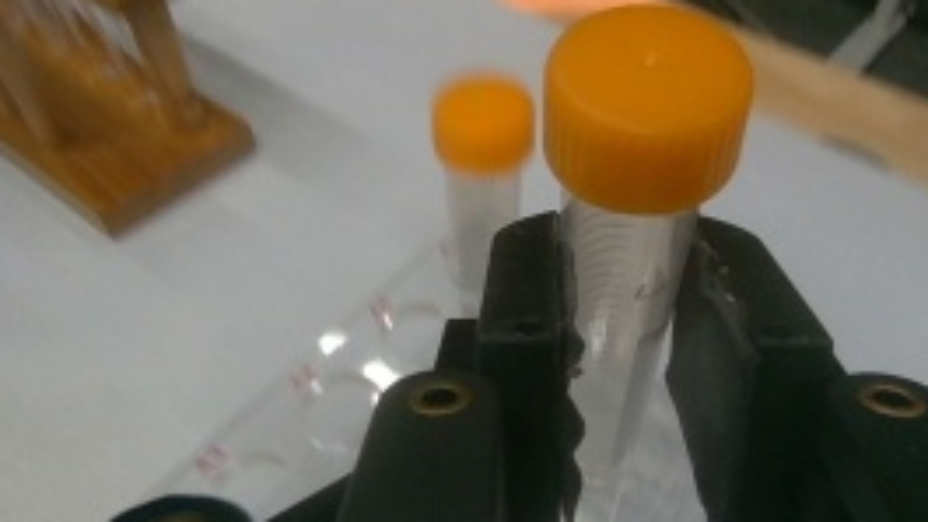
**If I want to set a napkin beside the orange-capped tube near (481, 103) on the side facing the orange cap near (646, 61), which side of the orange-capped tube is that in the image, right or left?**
right

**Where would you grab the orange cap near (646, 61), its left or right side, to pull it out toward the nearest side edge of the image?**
right

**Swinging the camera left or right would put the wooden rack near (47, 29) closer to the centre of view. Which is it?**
left

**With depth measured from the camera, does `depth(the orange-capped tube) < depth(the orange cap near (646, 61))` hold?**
no

